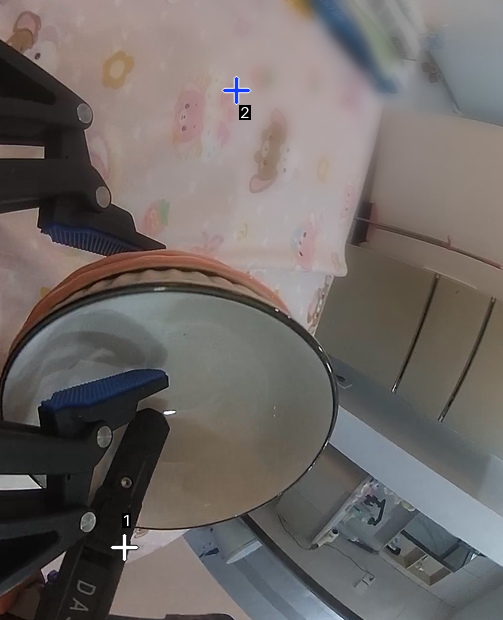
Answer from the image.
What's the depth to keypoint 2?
Approximately 8.7 inches.
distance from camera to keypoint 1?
Approximately 2.6 inches.
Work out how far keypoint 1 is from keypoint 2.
Approximately 12.8 inches.
